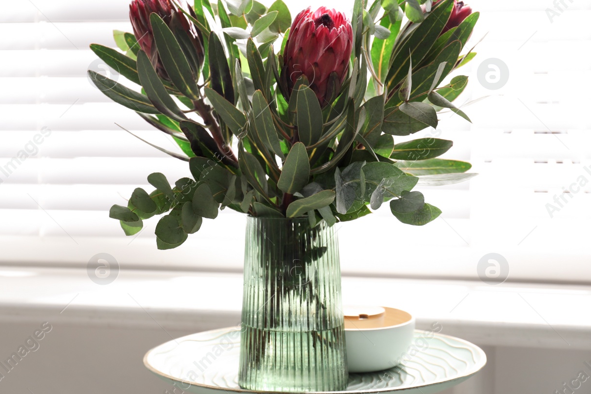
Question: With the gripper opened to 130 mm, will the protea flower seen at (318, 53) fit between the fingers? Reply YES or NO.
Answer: YES

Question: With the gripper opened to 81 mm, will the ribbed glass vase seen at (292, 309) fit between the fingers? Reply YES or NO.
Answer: NO

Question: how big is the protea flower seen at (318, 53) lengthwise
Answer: 106 mm

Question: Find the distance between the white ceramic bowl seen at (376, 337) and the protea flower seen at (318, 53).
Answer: 383 mm

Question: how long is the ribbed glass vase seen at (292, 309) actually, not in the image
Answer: 207 mm

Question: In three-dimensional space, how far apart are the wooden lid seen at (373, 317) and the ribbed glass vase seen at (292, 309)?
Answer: 153 mm

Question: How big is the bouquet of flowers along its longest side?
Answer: 423 mm

